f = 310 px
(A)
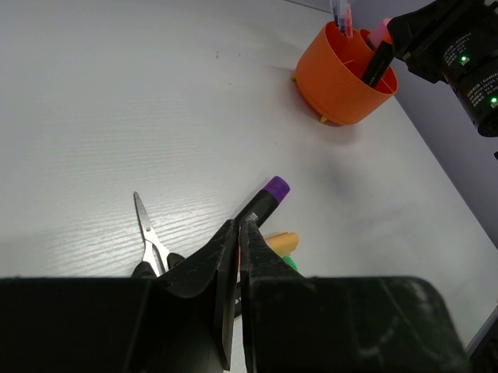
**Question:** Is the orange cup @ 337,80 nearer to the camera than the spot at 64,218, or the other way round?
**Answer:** The spot at 64,218

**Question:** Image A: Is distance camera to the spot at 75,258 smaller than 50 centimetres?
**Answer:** Yes

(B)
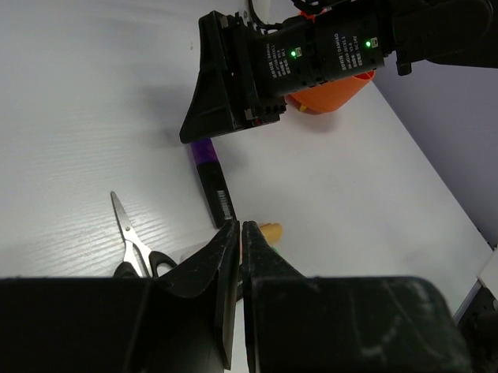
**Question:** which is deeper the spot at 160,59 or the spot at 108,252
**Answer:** The spot at 160,59

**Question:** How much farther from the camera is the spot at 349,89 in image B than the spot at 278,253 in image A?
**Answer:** 13.8 centimetres

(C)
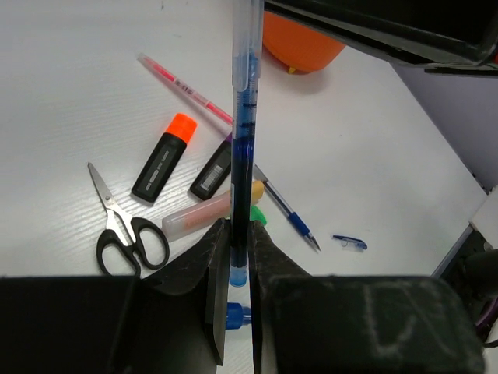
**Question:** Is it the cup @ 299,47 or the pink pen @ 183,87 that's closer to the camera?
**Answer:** The pink pen

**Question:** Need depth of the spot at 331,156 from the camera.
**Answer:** Roughly 43.7 centimetres

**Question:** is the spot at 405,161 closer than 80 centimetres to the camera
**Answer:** Yes

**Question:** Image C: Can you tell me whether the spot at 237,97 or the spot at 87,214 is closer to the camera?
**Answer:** The spot at 237,97

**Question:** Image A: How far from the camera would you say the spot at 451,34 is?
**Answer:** Roughly 31.1 centimetres

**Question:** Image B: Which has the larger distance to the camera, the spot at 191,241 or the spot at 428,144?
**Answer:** The spot at 428,144

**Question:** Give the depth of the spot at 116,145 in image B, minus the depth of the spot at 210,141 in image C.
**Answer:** -4.8 centimetres

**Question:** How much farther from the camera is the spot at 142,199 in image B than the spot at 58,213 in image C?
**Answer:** 4.0 centimetres

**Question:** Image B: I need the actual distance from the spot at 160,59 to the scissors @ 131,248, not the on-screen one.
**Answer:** Roughly 25.4 centimetres

